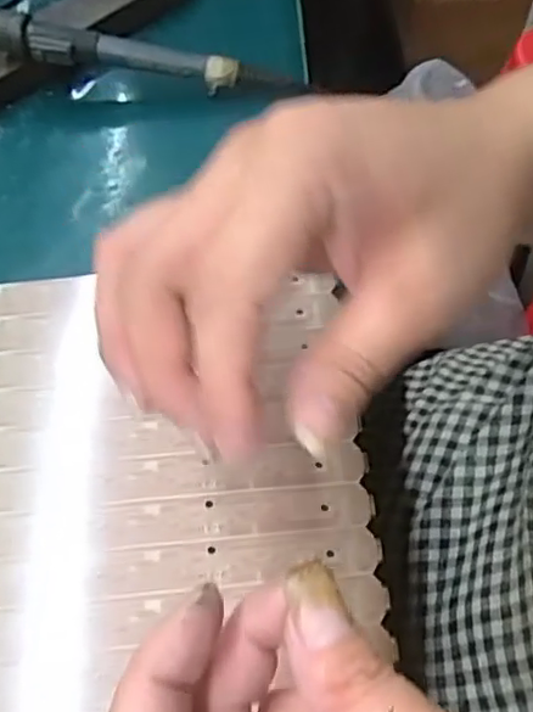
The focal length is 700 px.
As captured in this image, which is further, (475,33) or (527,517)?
(475,33)

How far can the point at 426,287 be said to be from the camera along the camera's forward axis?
0.180 m

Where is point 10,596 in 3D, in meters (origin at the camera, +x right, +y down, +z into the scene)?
(-0.090, 0.085, 0.243)

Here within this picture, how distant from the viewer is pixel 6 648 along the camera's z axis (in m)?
0.235

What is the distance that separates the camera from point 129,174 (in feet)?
1.149

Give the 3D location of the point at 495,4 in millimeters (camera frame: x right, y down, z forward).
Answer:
(396, -602, 1244)

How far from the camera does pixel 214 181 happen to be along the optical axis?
7.38 inches

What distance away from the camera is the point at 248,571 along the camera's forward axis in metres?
0.190

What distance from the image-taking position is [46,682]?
0.230m

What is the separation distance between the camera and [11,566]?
0.249 metres

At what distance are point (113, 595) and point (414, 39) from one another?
1231 millimetres

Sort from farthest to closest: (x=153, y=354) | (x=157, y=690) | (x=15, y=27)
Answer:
(x=15, y=27) > (x=153, y=354) > (x=157, y=690)

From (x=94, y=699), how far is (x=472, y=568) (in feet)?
0.541

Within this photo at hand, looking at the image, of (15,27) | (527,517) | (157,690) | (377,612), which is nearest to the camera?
(157,690)

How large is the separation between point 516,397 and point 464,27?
1.113 meters

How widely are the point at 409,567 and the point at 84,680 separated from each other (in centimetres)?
16.2

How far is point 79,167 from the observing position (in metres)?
0.353

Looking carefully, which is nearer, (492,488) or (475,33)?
(492,488)

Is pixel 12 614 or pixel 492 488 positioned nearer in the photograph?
pixel 12 614

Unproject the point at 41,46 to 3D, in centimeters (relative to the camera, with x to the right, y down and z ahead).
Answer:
(-11.0, -15.0, 35.8)

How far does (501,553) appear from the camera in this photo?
0.948ft

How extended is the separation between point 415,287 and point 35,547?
16.6cm
